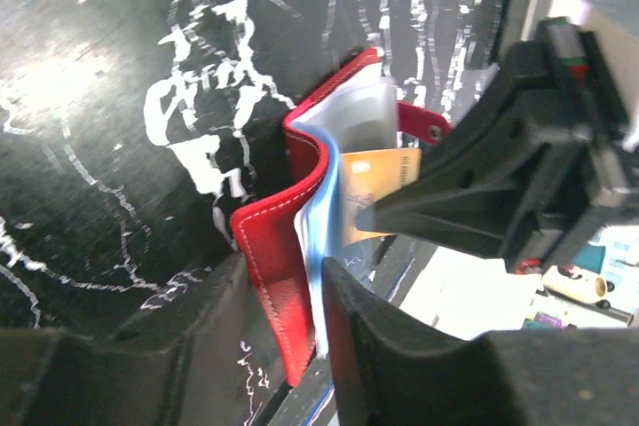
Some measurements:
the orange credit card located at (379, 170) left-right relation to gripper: Right.
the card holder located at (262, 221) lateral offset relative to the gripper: 0.006 meters to the left.
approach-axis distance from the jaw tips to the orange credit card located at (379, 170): 0.058 meters.
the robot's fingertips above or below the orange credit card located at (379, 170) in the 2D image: Below.
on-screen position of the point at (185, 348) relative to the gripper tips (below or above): Below.
